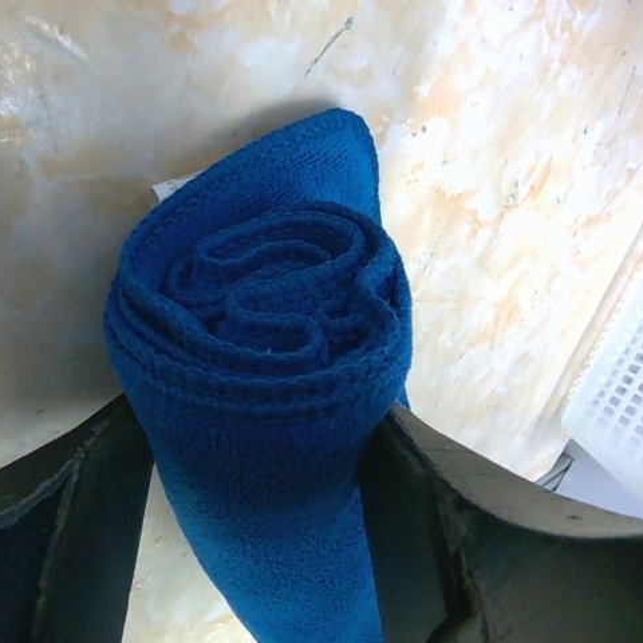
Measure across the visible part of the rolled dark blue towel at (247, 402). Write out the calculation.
True size ≈ 5.4 cm
Opposite edges: (144, 428), (410, 362)
Size in pixels = √((410 − 144)² + (428 − 362)²) = 274 px
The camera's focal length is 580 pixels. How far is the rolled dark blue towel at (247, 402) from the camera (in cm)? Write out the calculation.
Distance = focal length × true size / size in pixels = 580 × 5.4 / 274 = 11.4 cm
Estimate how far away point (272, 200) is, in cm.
13.6
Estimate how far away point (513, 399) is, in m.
0.400
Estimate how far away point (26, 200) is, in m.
0.107
